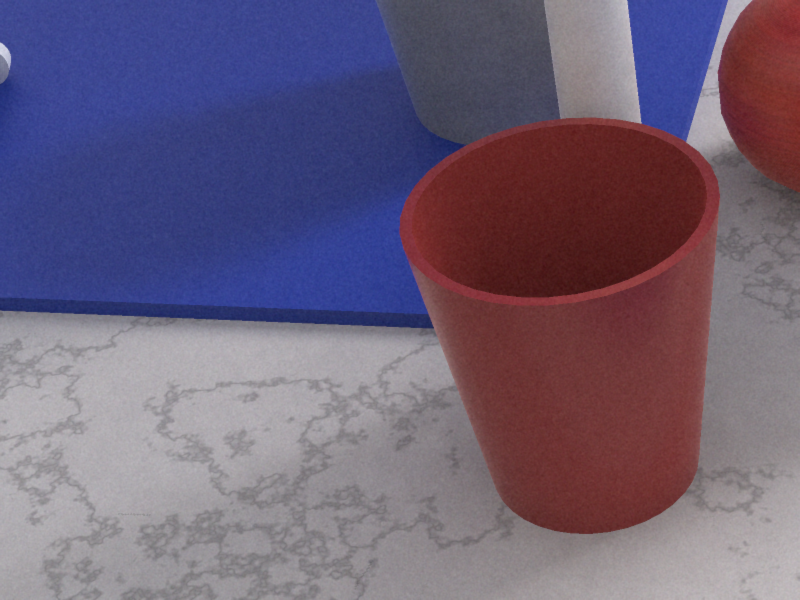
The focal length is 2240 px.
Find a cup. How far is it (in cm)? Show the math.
Pixel: (585, 363)
Endpoints: (534, 523), (567, 118)
Span in pixels = sqrt((567 - 534)^2 + (523 - 118)^2) = 406 px
Real span: about 10.2 cm
Distance from the camera = focal length * real span / span in pixels = 2240 * 10.2 / 406 = 56.3 cm
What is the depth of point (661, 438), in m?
0.544
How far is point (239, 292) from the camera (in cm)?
65.9
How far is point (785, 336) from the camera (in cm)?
61.0
